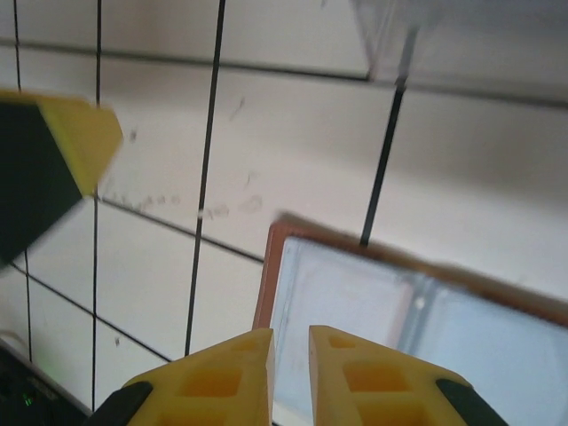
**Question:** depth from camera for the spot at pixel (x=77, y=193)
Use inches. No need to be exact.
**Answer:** about 5 in

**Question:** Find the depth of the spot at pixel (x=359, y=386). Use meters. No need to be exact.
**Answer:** about 0.07 m

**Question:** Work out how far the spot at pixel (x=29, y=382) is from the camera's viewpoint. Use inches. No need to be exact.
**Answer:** about 14 in

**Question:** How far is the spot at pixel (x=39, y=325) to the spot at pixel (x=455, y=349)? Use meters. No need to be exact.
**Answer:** about 0.36 m

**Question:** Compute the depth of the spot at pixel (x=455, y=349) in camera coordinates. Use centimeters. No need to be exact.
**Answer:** about 14 cm

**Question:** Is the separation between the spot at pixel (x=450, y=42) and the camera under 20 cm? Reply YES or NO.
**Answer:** YES

